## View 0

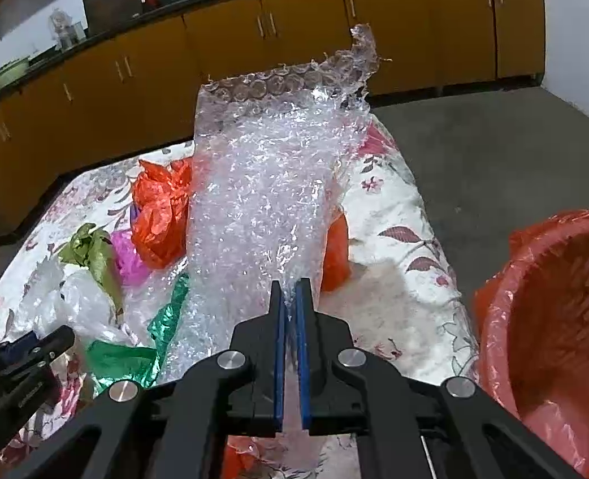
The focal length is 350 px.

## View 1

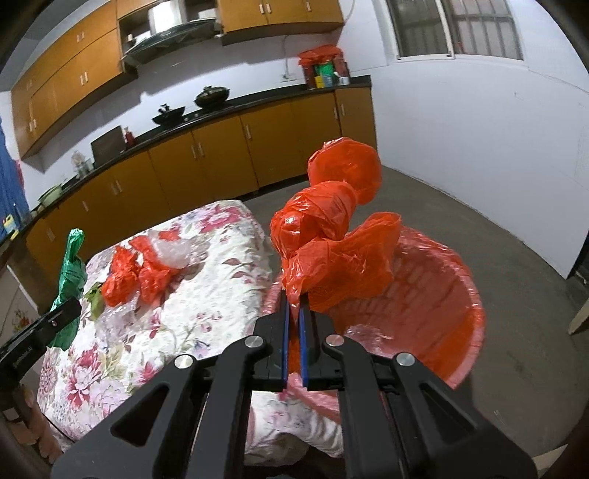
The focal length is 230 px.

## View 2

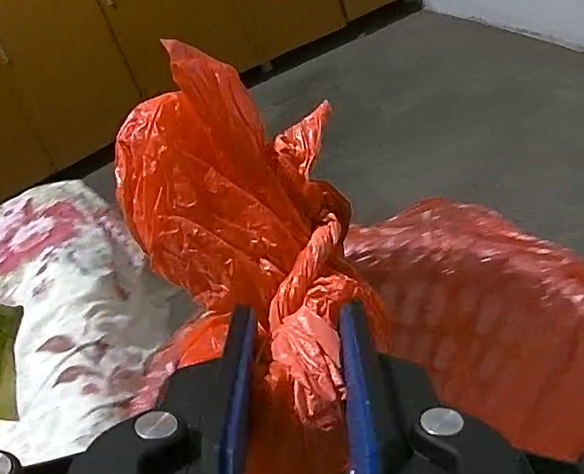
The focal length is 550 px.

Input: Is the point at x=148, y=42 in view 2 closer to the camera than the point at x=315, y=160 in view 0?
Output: no
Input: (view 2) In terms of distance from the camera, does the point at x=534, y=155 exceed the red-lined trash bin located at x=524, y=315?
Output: yes
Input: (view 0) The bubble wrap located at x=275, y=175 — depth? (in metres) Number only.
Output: 0.145
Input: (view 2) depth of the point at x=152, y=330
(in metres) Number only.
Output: 0.474
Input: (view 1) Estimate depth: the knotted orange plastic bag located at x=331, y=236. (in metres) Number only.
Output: 0.122
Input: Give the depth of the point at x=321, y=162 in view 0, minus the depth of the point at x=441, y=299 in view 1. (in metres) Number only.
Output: -0.133
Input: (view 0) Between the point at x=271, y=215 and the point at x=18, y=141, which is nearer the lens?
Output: point at x=271, y=215
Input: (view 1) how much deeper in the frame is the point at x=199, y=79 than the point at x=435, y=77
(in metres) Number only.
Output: 0.647
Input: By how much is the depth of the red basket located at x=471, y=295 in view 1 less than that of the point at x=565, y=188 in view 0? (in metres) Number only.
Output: 0.730
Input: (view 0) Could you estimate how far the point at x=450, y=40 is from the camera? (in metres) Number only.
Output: 1.397
